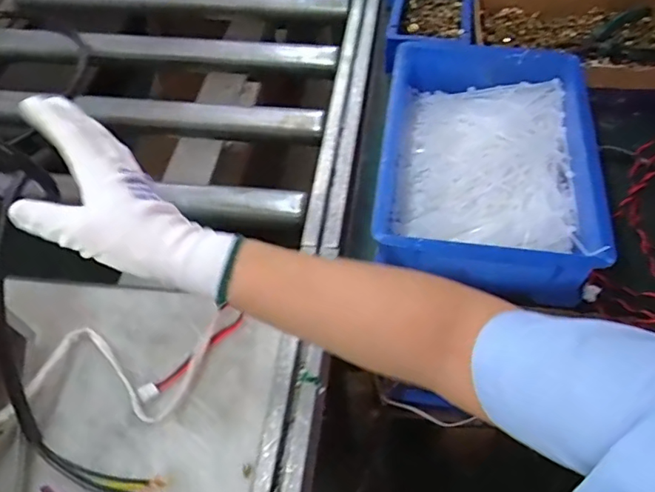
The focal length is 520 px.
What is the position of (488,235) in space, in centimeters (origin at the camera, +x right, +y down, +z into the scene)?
(15.8, -1.1, 49.9)

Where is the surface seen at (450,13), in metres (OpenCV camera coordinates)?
(0.168, -0.318, 0.702)

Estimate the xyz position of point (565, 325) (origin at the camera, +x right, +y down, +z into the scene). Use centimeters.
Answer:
(14.3, 4.8, 30.4)

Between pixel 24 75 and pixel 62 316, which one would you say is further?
pixel 24 75

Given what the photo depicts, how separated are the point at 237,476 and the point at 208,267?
0.608 feet

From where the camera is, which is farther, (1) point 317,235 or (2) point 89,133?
(1) point 317,235

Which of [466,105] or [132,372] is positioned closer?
[132,372]

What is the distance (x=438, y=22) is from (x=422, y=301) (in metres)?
0.498

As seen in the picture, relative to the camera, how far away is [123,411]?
18.49 inches

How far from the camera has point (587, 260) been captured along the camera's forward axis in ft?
1.399

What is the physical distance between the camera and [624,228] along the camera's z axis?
0.537 m

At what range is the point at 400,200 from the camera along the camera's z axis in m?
0.536

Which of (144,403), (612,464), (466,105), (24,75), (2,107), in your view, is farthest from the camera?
(24,75)

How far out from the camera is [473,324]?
342 millimetres

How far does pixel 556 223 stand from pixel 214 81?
2.751ft

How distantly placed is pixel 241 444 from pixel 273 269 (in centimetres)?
17.6

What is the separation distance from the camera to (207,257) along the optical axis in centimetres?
36.7

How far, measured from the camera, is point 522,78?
599 millimetres

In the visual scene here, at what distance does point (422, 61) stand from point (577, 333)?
1.344 feet

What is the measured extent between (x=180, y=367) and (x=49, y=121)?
0.756 feet

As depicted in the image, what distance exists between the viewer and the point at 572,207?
496 millimetres

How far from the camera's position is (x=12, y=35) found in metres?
0.865

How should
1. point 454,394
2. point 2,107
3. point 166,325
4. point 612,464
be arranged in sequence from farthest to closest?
point 2,107, point 166,325, point 454,394, point 612,464
